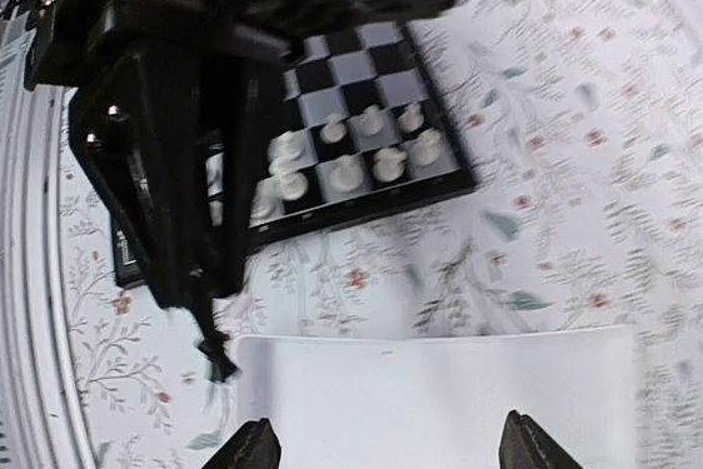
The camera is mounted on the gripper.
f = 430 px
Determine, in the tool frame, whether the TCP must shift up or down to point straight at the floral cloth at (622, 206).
Down.

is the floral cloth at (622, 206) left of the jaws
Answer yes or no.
No.

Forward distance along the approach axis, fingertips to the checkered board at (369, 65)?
~0.293 m.

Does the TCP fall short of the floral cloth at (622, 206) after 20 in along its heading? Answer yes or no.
No.

